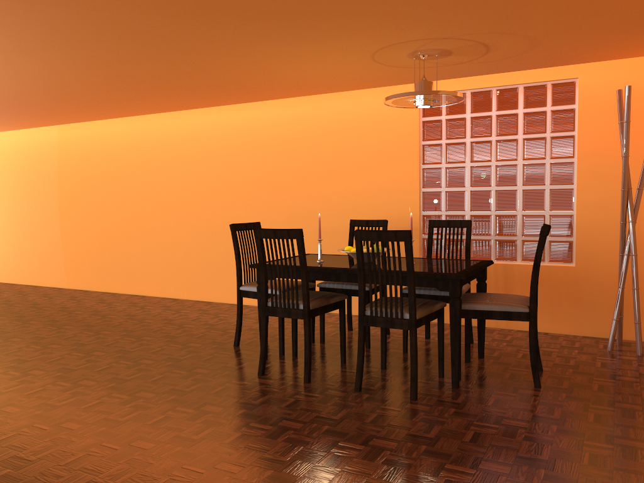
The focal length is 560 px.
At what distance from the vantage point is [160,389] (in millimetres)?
2825

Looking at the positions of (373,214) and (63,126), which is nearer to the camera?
(373,214)

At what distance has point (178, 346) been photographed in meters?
3.67

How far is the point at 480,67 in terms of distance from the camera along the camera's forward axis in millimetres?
3321

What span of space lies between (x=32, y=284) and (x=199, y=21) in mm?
5229

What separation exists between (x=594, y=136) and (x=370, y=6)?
83.8 inches

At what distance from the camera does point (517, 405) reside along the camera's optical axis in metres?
2.53

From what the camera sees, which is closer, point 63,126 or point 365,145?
point 365,145

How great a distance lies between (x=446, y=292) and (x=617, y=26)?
5.21 feet

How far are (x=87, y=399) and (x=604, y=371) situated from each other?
267 cm

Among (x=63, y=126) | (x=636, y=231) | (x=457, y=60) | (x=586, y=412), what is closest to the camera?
(x=586, y=412)

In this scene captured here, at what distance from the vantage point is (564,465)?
77.2 inches

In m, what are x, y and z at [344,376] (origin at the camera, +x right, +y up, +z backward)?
(0.12, -0.72, -2.99)

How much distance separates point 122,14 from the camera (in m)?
2.27

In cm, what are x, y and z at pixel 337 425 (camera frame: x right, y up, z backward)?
(6, -77, -234)

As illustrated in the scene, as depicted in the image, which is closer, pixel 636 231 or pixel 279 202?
pixel 636 231

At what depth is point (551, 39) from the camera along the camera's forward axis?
274 centimetres

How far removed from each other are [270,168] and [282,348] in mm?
1941

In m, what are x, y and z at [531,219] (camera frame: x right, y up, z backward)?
(1.46, 0.15, -3.87)

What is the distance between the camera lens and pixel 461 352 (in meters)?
3.41

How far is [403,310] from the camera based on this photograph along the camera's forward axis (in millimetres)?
2673

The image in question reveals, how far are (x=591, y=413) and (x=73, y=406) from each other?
2.34 m

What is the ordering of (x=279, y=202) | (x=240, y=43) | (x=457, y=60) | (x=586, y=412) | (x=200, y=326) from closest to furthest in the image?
(x=586, y=412)
(x=240, y=43)
(x=457, y=60)
(x=200, y=326)
(x=279, y=202)
